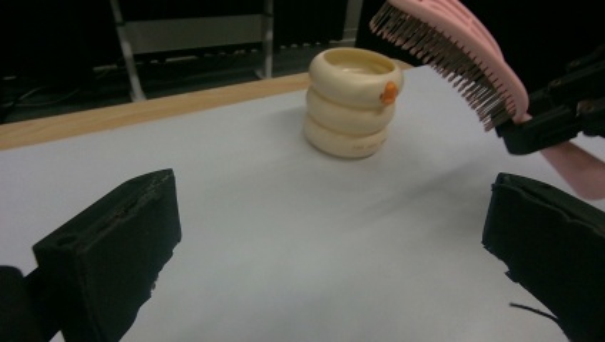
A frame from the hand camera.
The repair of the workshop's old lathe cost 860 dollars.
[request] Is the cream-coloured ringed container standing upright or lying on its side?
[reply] It is standing upright.
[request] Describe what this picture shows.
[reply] A pink hairbrush is held by a dark gripper at the right above a white tabletop, with a cream ringed container standing near the table's wooden edge and dark gripper fingers at both sides.
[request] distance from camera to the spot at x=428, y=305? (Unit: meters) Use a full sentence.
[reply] The spot at x=428, y=305 is at a depth of 0.229 metres.
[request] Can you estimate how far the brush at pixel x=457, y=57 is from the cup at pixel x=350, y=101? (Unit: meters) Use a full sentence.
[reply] The distance from the cup at pixel x=350, y=101 to the brush at pixel x=457, y=57 is 0.123 metres.
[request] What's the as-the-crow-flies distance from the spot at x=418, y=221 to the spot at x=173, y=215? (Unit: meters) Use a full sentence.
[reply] Measured point to point, the spot at x=418, y=221 and the spot at x=173, y=215 are 0.257 metres apart.
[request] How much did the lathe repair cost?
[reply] The lathe repair cost 860 dollars.
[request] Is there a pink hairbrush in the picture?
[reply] Yes, a pink hairbrush is at the upper right.
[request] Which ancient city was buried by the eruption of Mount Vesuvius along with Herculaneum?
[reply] Pompeii
